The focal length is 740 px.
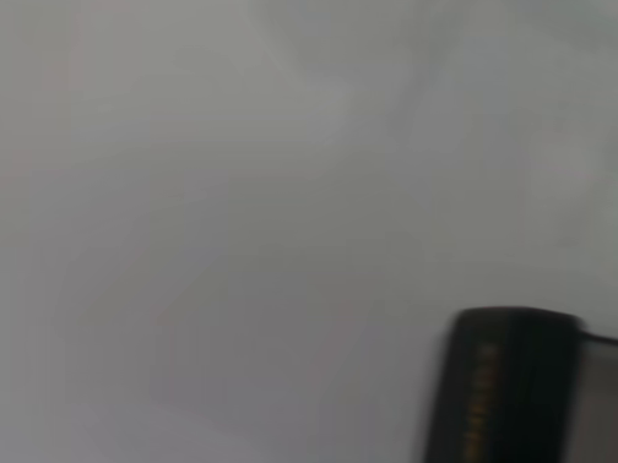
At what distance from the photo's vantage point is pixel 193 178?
304 mm

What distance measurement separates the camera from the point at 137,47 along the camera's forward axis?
32.3 cm

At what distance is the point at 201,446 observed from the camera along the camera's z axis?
0.930 ft

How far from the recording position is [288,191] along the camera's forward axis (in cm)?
29.0

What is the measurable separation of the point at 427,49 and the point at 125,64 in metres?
0.130

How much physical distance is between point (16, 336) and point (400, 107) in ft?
0.610

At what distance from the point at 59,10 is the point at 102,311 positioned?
0.140 meters

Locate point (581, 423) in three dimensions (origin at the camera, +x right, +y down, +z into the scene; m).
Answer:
(0.091, 0.064, 0.252)

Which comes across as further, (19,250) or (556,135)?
(19,250)

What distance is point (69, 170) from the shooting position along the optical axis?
1.060 feet

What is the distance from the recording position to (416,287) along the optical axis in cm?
26.9

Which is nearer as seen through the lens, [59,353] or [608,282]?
[608,282]

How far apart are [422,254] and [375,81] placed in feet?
0.229

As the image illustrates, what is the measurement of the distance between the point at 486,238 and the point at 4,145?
0.707ft

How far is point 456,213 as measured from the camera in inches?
10.60

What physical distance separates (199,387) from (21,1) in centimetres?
19.8

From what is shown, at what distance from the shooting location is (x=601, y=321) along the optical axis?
0.249m

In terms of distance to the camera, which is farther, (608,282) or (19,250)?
(19,250)

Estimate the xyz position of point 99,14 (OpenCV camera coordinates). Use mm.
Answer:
(-93, -97, 332)

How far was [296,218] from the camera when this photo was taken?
0.288 m

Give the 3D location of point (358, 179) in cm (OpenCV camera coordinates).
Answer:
(1.9, -2.0, 28.3)
